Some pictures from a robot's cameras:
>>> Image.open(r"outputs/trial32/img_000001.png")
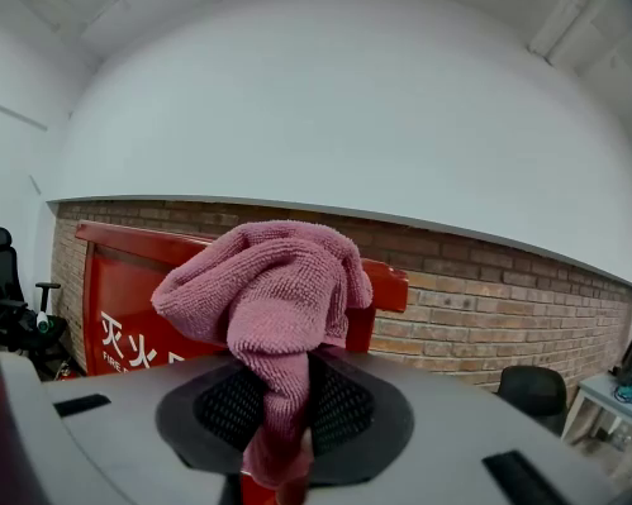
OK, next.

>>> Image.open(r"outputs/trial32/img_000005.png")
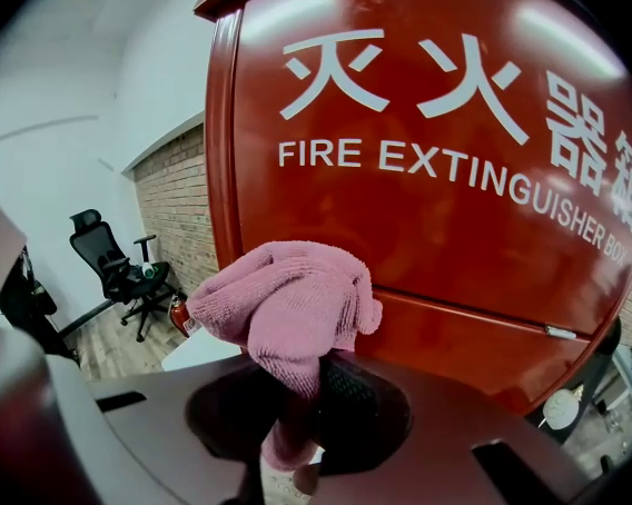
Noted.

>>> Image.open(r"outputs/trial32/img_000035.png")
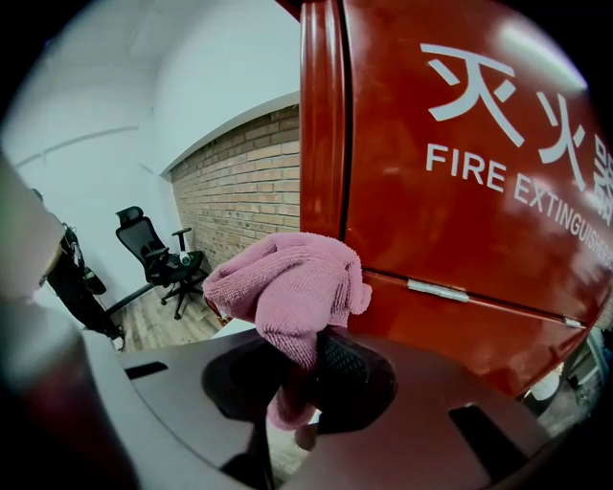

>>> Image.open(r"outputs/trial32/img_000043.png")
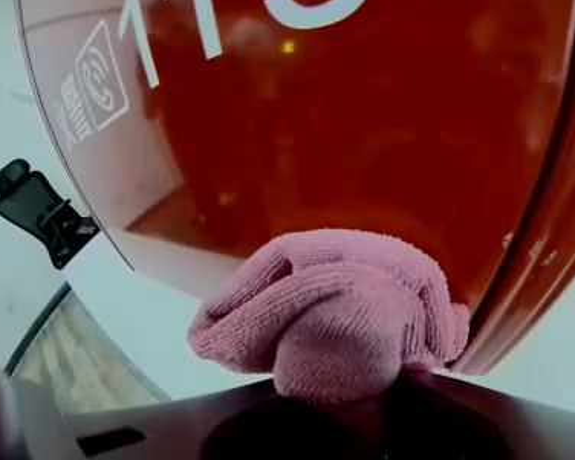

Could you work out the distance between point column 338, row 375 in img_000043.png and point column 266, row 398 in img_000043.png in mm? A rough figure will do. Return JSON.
{"answer_mm": 26}
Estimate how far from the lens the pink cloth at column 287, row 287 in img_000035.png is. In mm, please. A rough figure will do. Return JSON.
{"answer_mm": 79}
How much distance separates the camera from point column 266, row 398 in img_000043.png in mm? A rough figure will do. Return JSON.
{"answer_mm": 69}
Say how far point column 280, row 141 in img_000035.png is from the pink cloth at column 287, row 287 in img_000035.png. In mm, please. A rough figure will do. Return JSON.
{"answer_mm": 727}
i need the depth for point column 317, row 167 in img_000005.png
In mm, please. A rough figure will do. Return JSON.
{"answer_mm": 68}
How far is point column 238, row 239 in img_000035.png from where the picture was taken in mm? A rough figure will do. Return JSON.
{"answer_mm": 1021}
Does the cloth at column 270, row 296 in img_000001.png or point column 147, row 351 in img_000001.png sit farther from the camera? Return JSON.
{"answer": "point column 147, row 351 in img_000001.png"}
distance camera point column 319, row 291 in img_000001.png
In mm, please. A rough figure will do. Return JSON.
{"answer_mm": 75}
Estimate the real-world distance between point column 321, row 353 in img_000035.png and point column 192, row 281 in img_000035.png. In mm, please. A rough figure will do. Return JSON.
{"answer_mm": 1879}
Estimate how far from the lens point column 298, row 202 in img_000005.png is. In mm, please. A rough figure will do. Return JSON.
{"answer_mm": 77}
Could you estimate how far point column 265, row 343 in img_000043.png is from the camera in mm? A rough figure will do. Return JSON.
{"answer_mm": 89}
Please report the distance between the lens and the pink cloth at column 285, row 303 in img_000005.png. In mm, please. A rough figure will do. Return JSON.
{"answer_mm": 73}
